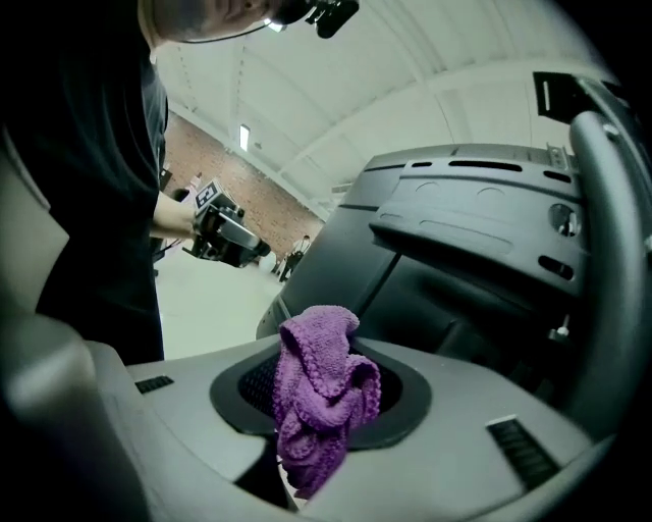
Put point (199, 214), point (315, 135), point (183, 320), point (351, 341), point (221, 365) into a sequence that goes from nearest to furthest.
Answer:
1. point (221, 365)
2. point (351, 341)
3. point (199, 214)
4. point (183, 320)
5. point (315, 135)

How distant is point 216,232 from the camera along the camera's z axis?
26.5cm

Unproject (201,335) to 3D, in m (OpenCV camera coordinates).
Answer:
(-1.223, 0.776, 1.216)

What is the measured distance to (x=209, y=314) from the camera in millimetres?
1588

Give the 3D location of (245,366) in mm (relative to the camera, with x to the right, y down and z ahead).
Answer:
(-38, 53, 62)

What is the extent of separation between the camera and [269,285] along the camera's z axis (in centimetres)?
389.5

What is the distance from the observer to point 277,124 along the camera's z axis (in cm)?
222.7

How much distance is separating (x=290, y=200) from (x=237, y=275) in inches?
114.58

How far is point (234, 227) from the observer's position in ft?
0.81

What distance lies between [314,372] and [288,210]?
17.053 ft

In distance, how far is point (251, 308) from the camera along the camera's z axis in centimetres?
237.5

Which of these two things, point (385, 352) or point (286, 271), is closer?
point (385, 352)

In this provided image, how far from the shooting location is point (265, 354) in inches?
3.03

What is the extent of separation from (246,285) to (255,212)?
8.194 feet

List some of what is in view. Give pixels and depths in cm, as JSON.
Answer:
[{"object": "cloth", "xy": [321, 393], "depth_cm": 6.9}]

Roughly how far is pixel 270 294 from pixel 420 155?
11.921 feet

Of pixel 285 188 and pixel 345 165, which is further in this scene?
pixel 285 188

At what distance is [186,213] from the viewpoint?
0.879 feet
